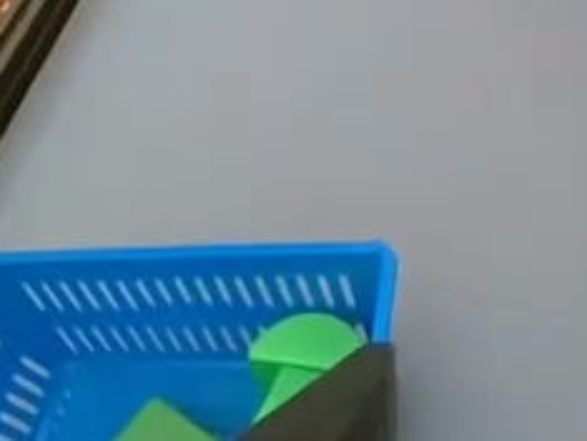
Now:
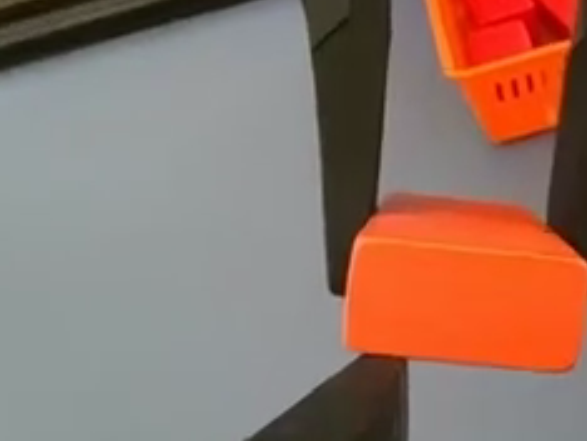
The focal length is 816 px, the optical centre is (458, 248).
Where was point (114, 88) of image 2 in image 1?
out of view
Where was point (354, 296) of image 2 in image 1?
moved
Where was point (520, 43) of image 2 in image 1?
out of view
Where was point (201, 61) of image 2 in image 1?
out of view
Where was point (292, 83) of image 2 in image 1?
out of view
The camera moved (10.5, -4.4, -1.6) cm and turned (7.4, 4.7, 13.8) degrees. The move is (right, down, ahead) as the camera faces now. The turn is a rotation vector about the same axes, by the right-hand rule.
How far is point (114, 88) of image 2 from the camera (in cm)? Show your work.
Match in image 1: out of view, so can't triangulate
Depth by eye ≈ 50.9 cm
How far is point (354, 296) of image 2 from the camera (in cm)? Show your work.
Match in image 1: it moved, so can't triangulate
Depth by eye ≈ 10.6 cm
